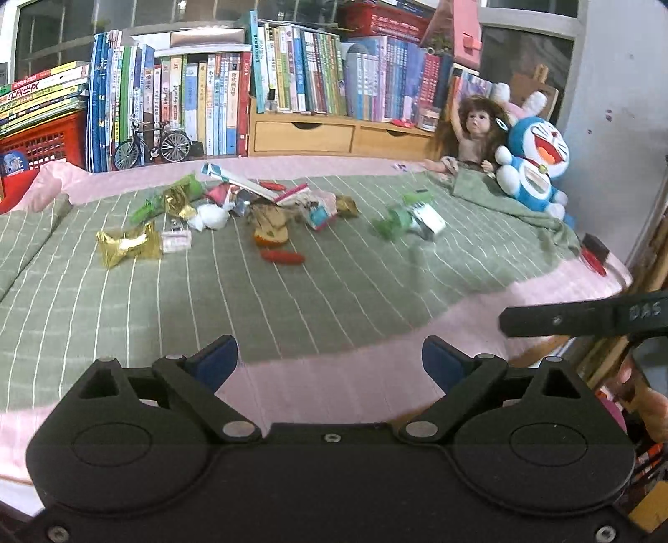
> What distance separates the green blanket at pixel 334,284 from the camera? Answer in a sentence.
By my estimate, the green blanket at pixel 334,284 is 12.0 inches from the camera.
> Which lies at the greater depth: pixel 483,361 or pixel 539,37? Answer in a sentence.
Of pixel 483,361 and pixel 539,37, the one with the larger depth is pixel 539,37.
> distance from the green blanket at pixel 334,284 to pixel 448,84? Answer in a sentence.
Between the green blanket at pixel 334,284 and pixel 448,84, the distance is 27.9 inches.
